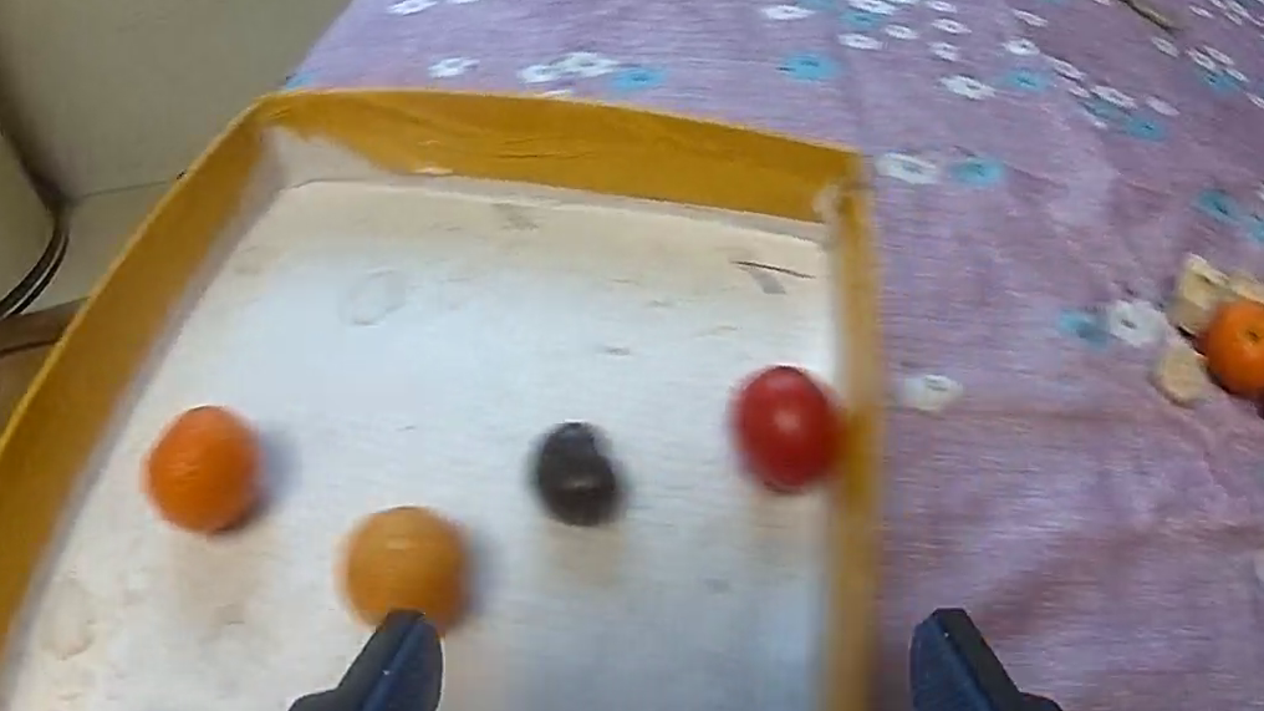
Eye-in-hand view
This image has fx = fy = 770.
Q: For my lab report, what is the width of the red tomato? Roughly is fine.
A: approximately 3 centimeters
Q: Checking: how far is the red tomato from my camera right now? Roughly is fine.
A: approximately 20 centimeters
